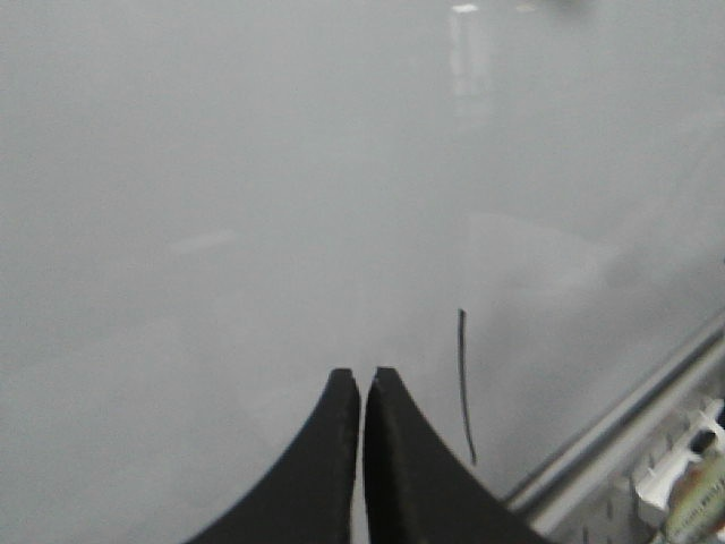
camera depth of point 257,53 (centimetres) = 22
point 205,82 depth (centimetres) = 21
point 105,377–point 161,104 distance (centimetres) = 10
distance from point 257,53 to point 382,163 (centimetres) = 8
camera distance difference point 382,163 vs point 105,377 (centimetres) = 7
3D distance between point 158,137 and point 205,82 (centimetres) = 3
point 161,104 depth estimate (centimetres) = 20
